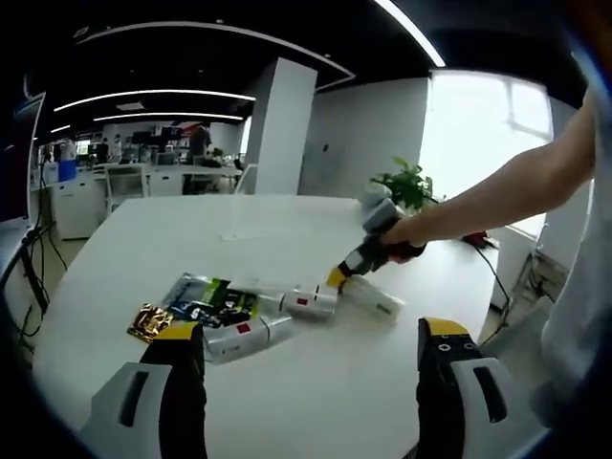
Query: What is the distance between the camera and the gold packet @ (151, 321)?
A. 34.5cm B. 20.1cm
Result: B.
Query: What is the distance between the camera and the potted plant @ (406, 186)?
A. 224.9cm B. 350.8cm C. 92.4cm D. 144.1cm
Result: C.
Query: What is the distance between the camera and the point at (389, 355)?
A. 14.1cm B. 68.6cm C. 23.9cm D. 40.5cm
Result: C.
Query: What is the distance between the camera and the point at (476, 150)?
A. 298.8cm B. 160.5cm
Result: B.
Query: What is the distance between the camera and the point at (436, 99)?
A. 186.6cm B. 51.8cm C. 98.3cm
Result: A.
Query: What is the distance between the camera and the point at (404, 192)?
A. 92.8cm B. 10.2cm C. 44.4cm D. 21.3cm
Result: A.
